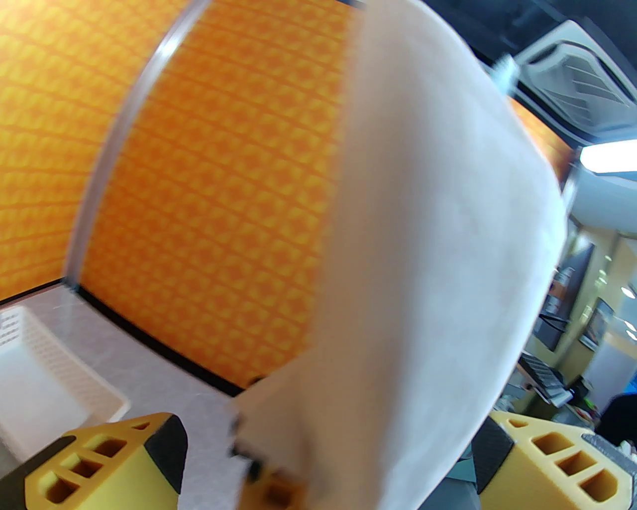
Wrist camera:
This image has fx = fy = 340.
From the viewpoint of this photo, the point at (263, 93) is 63.1cm away.
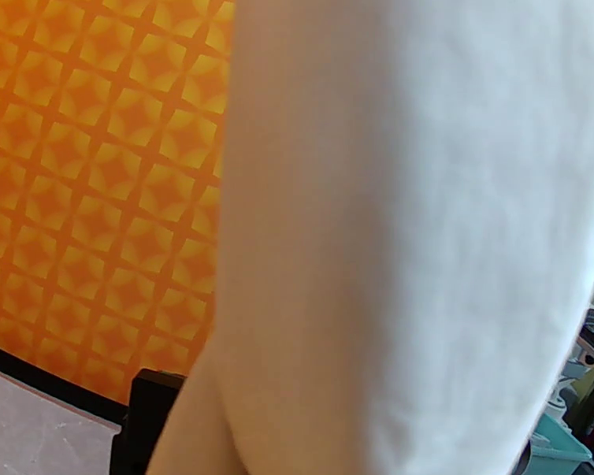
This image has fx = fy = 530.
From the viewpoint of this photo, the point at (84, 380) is 72.5cm away.
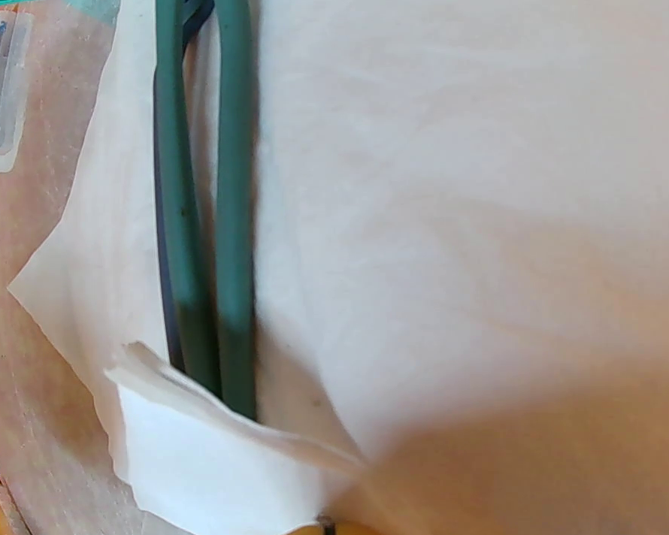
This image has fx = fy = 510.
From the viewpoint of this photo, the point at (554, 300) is 6.4cm away.
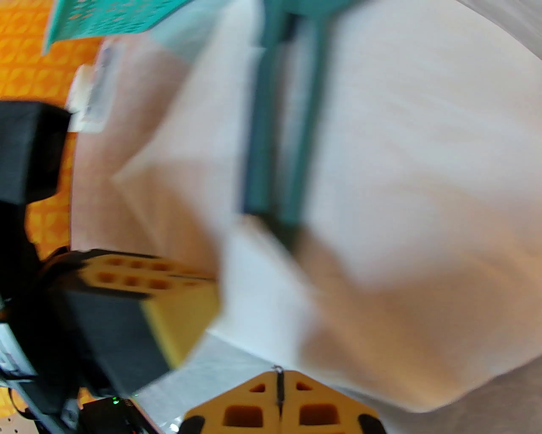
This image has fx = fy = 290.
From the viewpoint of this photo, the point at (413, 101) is 7.3cm away.
